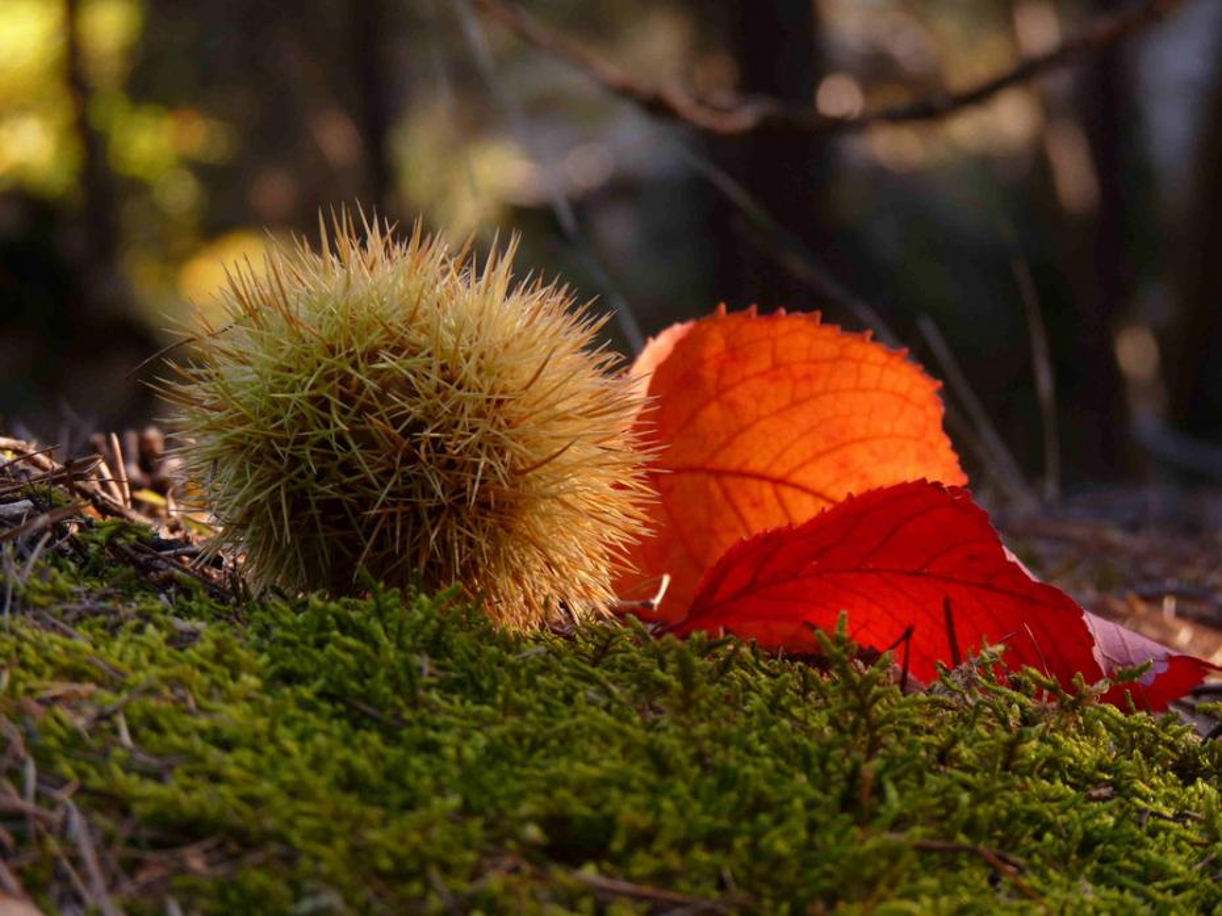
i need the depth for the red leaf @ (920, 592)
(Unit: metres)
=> 0.241m.
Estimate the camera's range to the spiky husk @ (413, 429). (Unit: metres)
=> 0.230m.
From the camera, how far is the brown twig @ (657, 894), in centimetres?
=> 18.8cm.
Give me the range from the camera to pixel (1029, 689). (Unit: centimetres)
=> 23.8cm.
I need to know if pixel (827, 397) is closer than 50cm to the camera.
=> Yes.
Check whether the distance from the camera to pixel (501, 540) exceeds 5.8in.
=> Yes.
